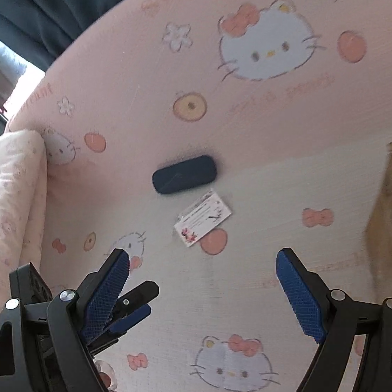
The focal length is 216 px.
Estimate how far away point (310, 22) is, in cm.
25.5
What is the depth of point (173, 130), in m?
0.45
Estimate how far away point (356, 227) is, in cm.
28.5
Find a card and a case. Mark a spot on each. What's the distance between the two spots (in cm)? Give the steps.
Card: at (202, 218), depth ≈ 42.8 cm
Case: at (185, 174), depth ≈ 47.0 cm
Difference across the image ≈ 9.8 cm
Depth difference = 47.0 - 42.8 = 4.2 cm
Straight-line distance = sqrt(difference across the image^2 + depth difference^2) = sqrt(9.8^2 + 4.2^2) = 10.7 cm
